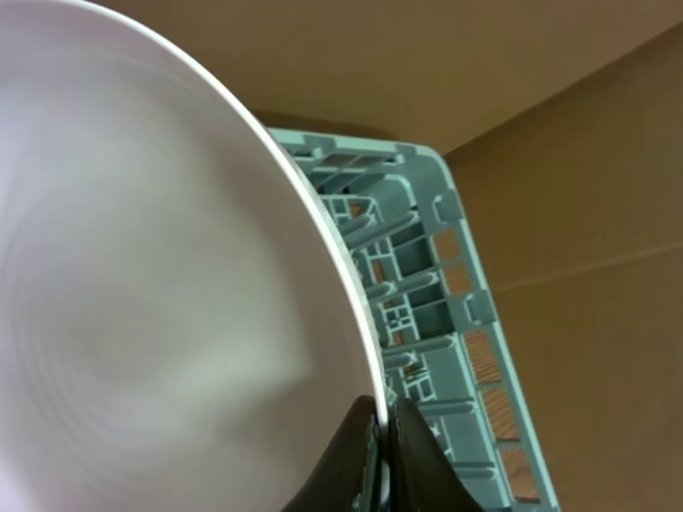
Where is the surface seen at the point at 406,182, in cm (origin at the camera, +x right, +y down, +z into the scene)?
(6.1, -6.8, 42.3)

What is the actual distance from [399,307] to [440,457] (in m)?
0.37

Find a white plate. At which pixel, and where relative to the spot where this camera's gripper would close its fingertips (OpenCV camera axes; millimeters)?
(118, 285), offset (-76, -26, 52)

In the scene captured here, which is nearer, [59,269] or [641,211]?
[59,269]

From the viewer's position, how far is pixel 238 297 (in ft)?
0.43

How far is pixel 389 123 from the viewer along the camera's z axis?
0.42m

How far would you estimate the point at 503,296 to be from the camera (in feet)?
1.87

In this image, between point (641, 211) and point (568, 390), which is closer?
point (641, 211)

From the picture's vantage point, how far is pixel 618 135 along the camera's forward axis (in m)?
0.45

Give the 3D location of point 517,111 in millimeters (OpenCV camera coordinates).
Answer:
(187, -154, 475)

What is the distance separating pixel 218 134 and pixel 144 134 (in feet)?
0.09

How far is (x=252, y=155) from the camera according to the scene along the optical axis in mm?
111

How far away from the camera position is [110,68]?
12.4 cm

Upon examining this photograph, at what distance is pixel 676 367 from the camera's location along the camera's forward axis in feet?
1.42

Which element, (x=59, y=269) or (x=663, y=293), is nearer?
(x=59, y=269)

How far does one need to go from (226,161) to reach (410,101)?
30.9cm

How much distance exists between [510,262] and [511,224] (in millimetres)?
48

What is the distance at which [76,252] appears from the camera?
0.15 m

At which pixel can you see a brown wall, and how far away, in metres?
(643,214), 0.440 metres
